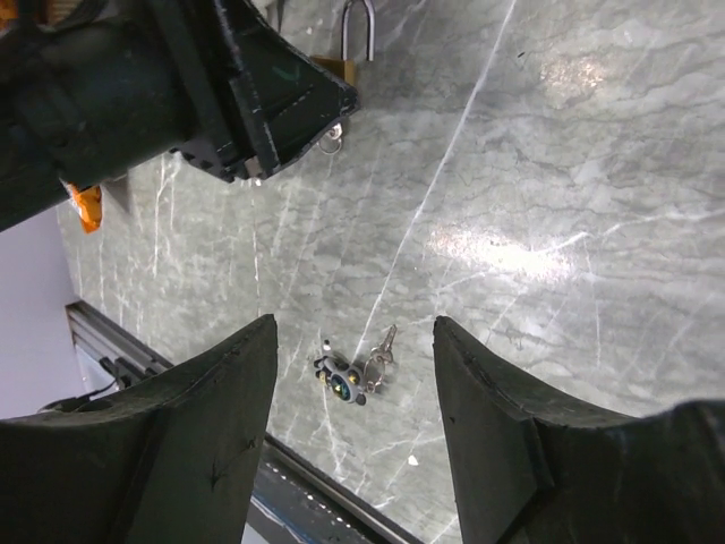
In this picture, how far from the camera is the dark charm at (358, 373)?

Approximately 31.8 cm.

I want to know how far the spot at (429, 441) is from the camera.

Approximately 31.2 cm.

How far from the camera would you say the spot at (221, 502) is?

Approximately 9.4 cm.

